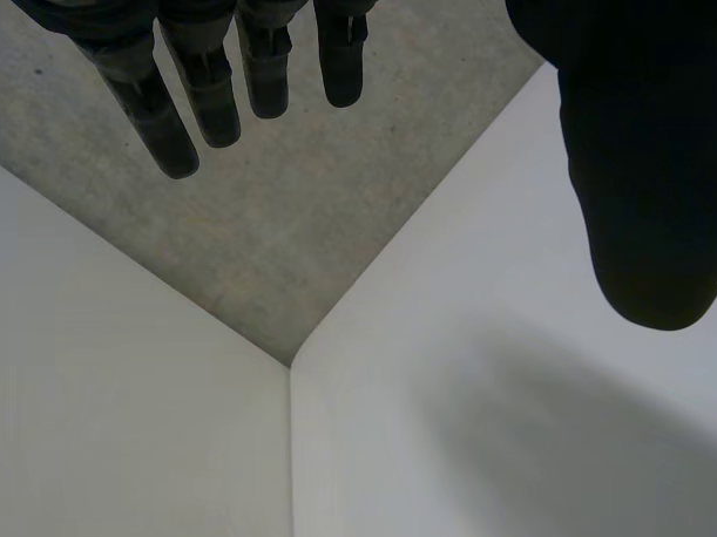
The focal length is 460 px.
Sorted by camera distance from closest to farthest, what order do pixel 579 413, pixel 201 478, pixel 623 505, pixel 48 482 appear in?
pixel 623 505 → pixel 579 413 → pixel 48 482 → pixel 201 478

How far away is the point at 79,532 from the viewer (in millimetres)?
267

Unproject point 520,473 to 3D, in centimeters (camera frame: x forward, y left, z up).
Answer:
(23.3, -8.3, -10.5)

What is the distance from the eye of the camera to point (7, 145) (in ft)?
1.840

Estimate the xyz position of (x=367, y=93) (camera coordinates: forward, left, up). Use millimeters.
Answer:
(610, -12, 232)

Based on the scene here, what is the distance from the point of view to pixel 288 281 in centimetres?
65.8

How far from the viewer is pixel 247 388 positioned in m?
0.537

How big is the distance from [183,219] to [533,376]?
499 millimetres

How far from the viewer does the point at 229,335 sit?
61.9 centimetres

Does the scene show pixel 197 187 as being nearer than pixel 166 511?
No

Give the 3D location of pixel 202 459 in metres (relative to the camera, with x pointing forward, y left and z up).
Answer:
(0.387, 0.133, -0.163)

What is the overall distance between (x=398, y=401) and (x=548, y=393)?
0.143 meters

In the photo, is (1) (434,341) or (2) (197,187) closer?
(1) (434,341)

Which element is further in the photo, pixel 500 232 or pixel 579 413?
pixel 500 232

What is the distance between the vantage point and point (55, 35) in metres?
0.540

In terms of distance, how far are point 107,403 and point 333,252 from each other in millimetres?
362

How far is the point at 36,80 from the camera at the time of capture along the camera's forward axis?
549 mm

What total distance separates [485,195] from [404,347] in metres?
0.197

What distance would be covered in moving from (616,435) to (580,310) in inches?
3.51

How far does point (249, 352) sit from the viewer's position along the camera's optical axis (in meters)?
0.619

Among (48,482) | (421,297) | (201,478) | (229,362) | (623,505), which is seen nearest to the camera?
(623,505)

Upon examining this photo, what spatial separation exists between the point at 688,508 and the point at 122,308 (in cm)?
49.6

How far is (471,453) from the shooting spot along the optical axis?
269 mm
